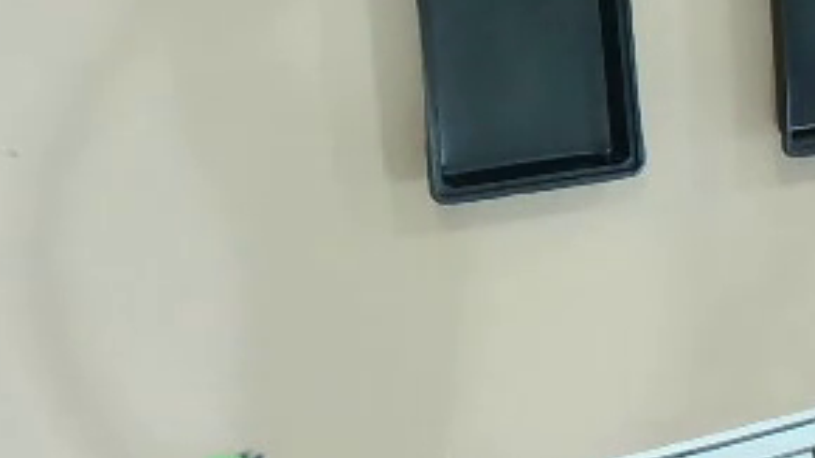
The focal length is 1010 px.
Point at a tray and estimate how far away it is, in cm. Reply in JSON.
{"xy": [524, 12], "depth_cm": 63.6}
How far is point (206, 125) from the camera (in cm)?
59.3
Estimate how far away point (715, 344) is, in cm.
71.4
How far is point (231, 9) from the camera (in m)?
0.587
